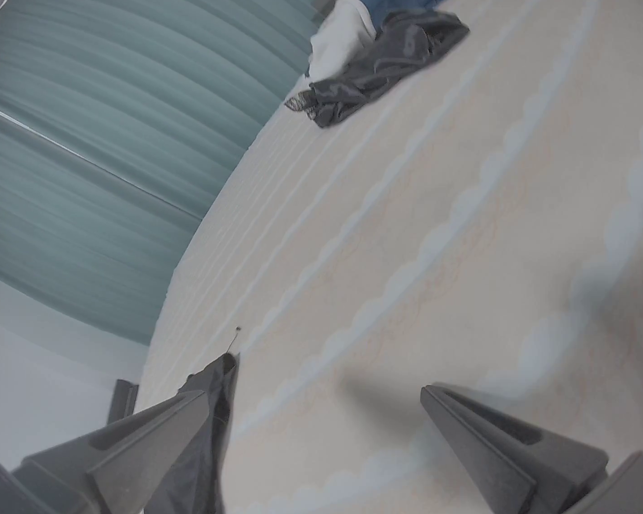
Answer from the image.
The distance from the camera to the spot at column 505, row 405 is 6.4 cm.
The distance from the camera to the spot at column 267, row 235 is 31.7 cm.
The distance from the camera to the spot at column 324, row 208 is 23.3 cm.
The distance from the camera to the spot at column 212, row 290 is 41.6 cm.
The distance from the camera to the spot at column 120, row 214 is 134.9 cm.
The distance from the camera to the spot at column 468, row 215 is 11.5 cm.
